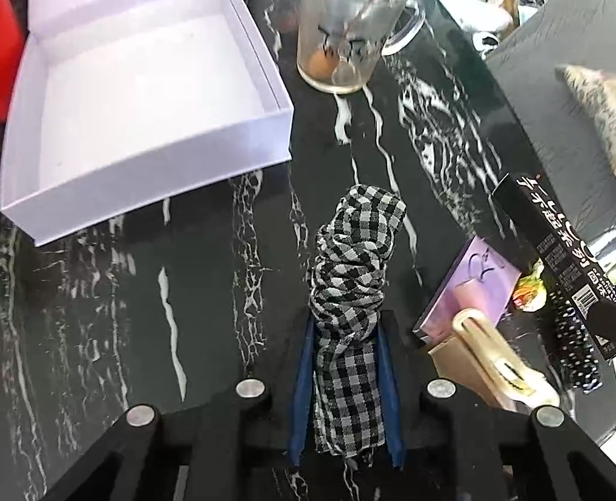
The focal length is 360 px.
larger camera distance the point at <553, 119> or the point at <518, 470> ... The point at <553, 119>
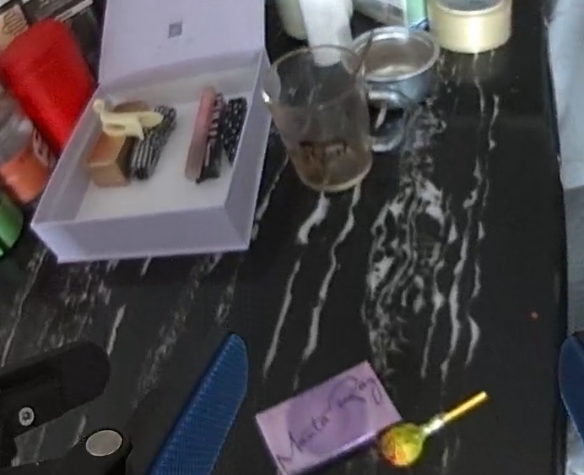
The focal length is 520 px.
larger camera distance the point at <449, 374> or the point at <204, 229> ... The point at <204, 229>
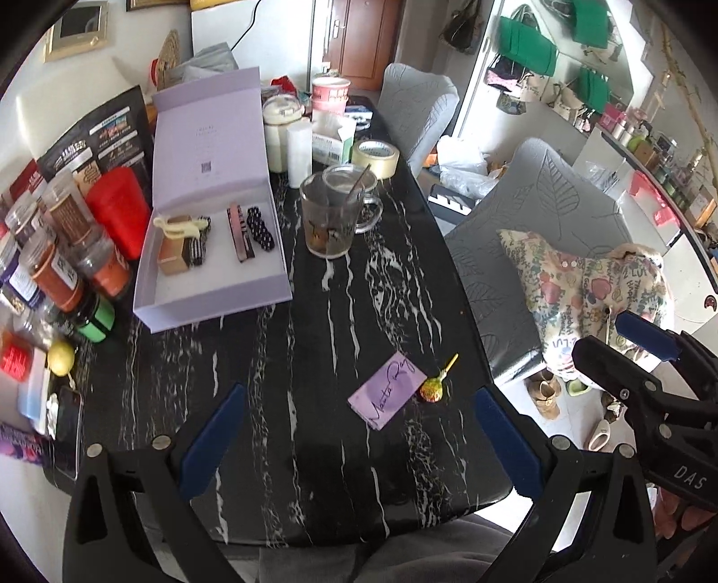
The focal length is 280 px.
larger camera distance the point at <167, 310> or the point at <535, 177> ... The point at <535, 177>
